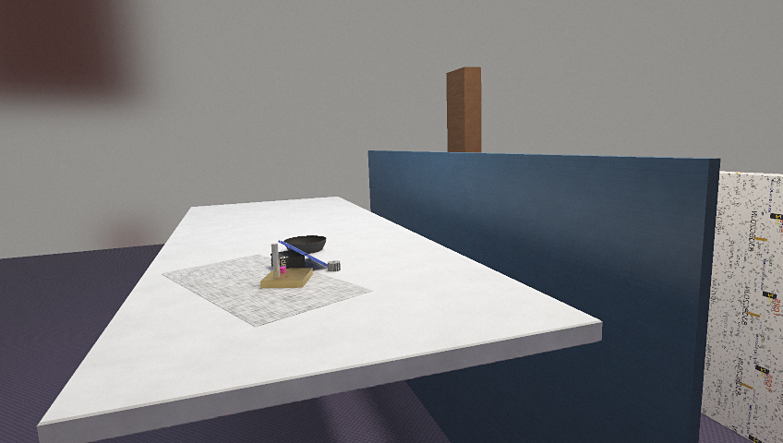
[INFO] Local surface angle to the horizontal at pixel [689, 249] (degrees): 90
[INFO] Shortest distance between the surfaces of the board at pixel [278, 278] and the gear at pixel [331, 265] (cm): 3
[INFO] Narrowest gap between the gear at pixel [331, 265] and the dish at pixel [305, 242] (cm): 14
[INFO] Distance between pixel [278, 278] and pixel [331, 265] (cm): 11
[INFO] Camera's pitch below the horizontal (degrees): 10
